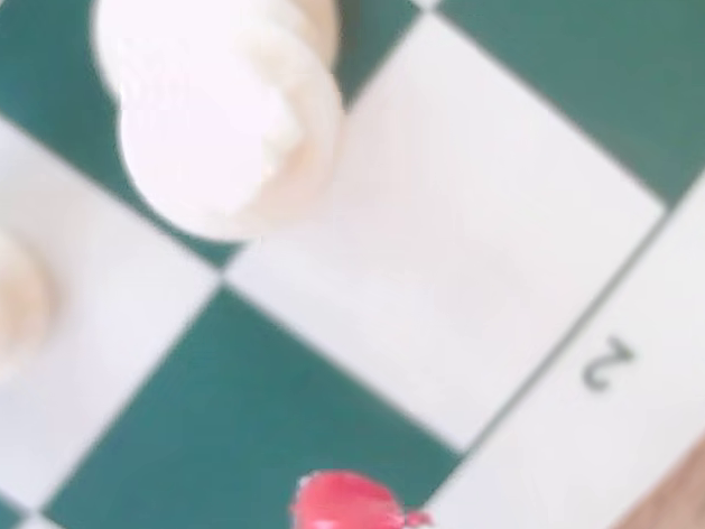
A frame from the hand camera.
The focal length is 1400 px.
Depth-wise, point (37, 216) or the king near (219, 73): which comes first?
The king near (219, 73).
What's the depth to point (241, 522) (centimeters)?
16.2 cm.
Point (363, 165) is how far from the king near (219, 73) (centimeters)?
5.9 cm.
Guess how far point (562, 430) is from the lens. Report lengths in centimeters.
16.2 cm.
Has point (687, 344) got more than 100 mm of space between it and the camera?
Yes.
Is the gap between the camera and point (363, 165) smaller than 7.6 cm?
No.
